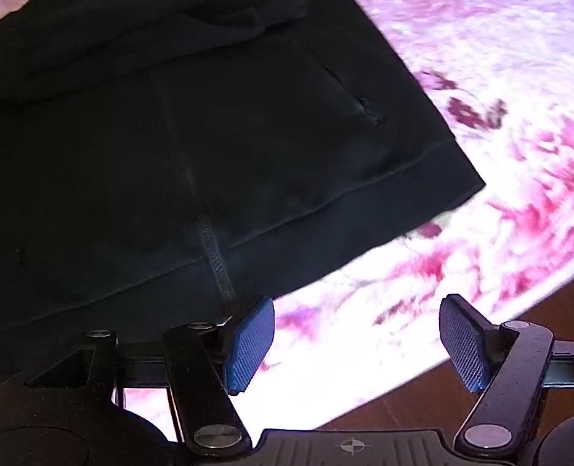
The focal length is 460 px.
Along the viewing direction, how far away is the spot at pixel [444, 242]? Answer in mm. 357 mm.
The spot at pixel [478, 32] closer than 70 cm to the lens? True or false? True.
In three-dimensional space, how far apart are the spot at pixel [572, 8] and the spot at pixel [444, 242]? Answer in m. 0.434 m.
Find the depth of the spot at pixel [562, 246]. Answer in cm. 45.7 cm.
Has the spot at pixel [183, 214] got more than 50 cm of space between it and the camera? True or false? False.
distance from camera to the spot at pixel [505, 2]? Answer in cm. 50.0 cm.
